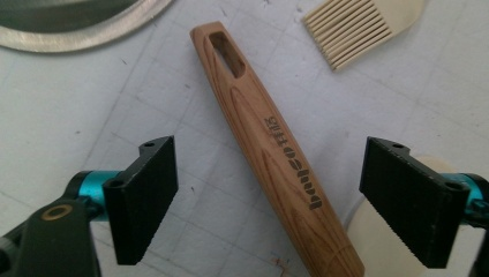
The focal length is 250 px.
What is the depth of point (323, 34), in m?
0.116
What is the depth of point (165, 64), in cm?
11.7
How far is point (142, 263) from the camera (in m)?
0.116
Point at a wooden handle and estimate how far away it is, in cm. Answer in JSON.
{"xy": [280, 166], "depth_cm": 9.6}
